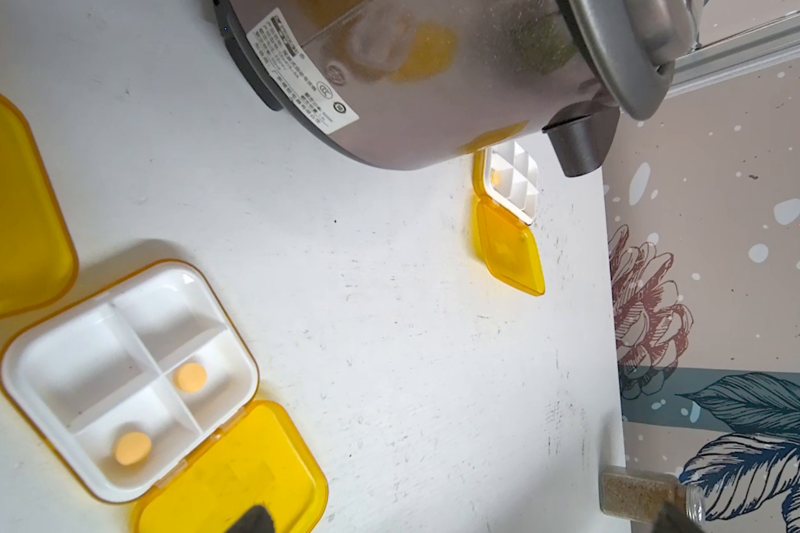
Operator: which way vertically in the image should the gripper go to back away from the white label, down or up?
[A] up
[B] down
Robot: [B]
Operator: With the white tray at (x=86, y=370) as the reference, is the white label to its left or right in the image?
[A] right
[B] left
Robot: [A]
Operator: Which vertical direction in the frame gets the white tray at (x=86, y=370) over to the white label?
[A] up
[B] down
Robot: [A]
